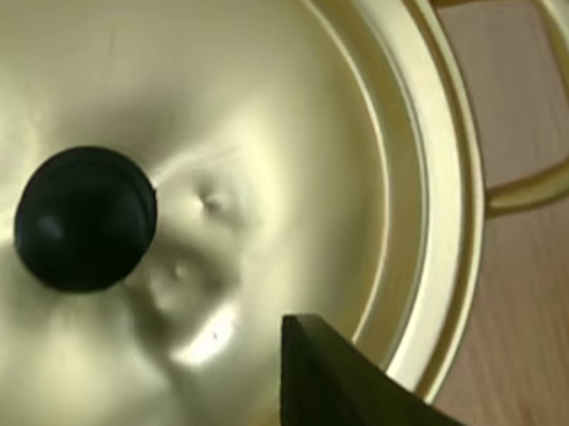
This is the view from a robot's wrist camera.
Estimate how far from the lens the loop handle at pixel <553, 98> is. Measure in cm. Reply in plain English. -> I'd say 24.4 cm.
If I'm looking through this camera, how far away is point <189, 96>? Measure in cm. Reply in plain English. -> Roughly 15.1 cm.
Is the lid at pixel <105, 29> nearer than 6 cm to the camera or not? -> No
What's the camera depth reading for point <158, 393>? Measure in cm. Reply in plain English. -> 15.3 cm from the camera.
